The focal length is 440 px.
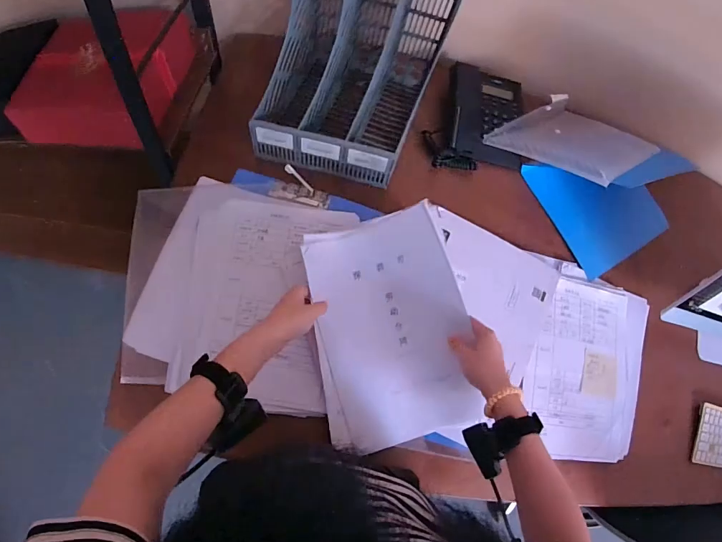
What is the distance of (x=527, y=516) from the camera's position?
1.284 feet

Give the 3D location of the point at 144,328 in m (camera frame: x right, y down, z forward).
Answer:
(-0.319, 0.077, 0.589)

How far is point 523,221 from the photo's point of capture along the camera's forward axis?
72.8 cm

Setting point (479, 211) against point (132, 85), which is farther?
point (479, 211)

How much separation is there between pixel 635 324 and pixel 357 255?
51.8 cm

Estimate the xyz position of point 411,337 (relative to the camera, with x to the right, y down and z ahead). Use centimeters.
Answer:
(6.9, 9.0, 59.5)

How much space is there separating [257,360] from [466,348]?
253 mm

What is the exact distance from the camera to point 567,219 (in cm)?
72.7

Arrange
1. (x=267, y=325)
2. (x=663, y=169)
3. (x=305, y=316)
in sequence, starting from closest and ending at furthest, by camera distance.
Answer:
(x=267, y=325), (x=305, y=316), (x=663, y=169)

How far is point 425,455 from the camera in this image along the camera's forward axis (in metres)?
0.611

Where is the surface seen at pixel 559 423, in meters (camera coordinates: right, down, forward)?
(0.314, 0.229, 0.608)

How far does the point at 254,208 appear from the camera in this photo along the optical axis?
0.658m

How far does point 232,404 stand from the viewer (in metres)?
0.405

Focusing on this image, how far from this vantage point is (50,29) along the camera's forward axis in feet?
1.928

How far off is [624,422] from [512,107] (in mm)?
594

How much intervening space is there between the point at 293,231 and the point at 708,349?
84.9cm

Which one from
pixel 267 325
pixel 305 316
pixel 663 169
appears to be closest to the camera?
pixel 267 325

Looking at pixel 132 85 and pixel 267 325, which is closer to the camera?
pixel 267 325

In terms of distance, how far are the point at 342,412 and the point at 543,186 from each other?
529 mm

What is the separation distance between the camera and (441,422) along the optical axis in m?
0.584

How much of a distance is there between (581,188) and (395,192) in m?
0.370

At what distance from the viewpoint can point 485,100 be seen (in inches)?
29.78

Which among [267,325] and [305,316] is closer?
[267,325]
